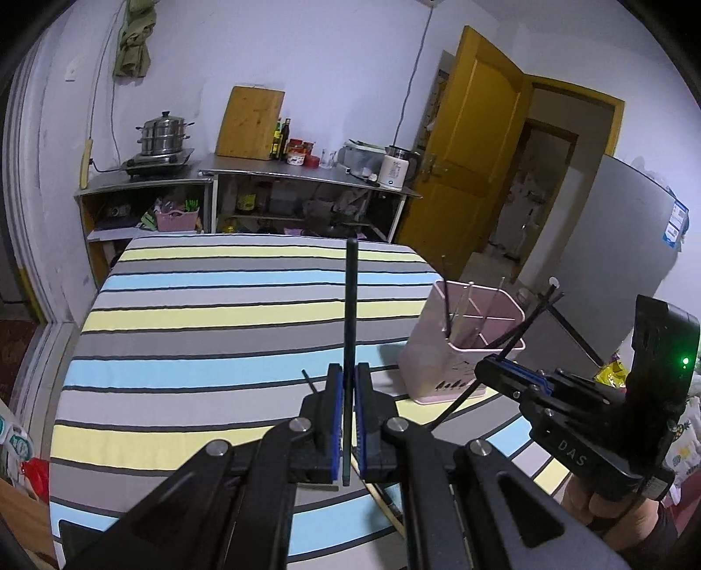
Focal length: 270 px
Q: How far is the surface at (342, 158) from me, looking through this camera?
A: 59.3 in.
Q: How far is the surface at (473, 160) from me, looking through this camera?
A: 58.0 in.
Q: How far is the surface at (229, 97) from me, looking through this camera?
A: 42.1 in.
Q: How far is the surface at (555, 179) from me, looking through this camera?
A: 93.9 in.
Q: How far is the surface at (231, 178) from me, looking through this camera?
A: 49.6 in.
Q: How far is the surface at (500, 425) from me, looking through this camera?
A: 12.9 in.
